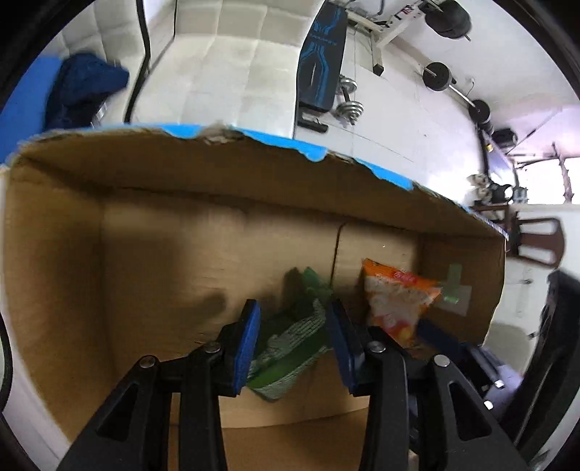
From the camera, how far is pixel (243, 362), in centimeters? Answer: 7.4 cm
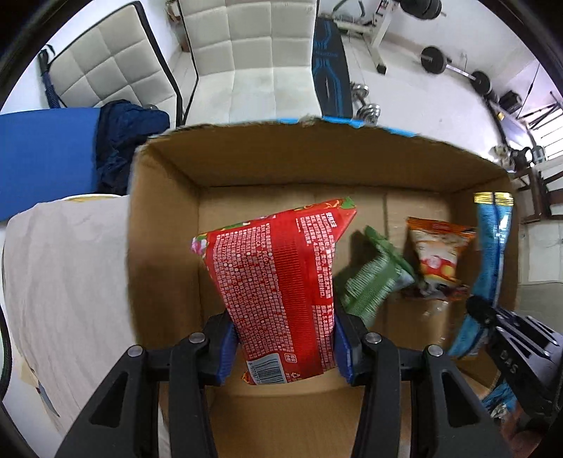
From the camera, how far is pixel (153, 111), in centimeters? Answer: 49.4 cm
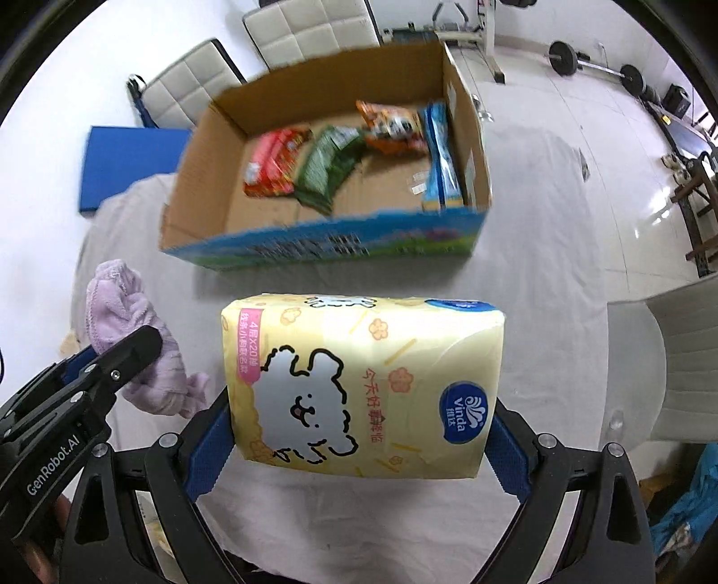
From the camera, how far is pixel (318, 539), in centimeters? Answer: 24.9 cm
